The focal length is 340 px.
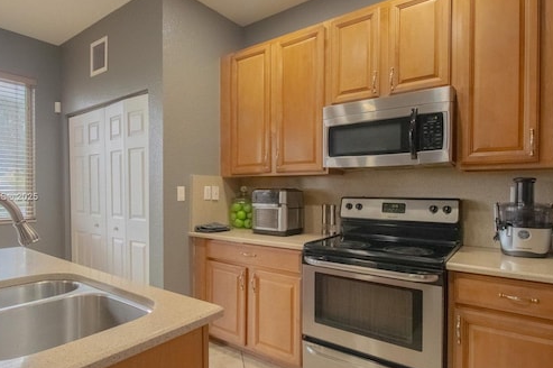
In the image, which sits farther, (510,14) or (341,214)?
(341,214)

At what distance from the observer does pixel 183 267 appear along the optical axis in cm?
256

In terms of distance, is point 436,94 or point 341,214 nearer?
point 436,94

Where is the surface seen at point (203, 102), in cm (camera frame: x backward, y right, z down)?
(-277, -60, -66)

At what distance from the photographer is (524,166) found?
5.98ft

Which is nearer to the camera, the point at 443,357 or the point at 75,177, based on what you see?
the point at 443,357

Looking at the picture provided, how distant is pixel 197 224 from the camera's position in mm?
2677

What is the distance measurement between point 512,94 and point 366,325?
139cm

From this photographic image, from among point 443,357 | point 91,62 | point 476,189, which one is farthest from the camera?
point 91,62

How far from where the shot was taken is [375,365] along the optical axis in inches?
70.8

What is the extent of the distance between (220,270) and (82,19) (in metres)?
2.48

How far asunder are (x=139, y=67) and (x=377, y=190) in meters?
2.01

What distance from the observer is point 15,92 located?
3.12 meters

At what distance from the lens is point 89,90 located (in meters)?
3.08

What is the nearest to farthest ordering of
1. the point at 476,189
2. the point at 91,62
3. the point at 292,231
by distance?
the point at 476,189 < the point at 292,231 < the point at 91,62

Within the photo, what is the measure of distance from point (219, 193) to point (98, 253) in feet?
4.36

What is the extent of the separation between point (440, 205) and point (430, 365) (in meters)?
0.92

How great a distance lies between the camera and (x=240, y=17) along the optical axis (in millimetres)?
2992

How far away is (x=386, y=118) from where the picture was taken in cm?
207

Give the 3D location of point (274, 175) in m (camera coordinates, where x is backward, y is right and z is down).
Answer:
(-2.65, -0.02, -0.06)

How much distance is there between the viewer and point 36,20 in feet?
9.58

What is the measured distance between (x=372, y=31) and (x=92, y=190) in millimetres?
2702

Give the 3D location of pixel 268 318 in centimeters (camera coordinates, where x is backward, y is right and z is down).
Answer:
(-225, -6, 89)
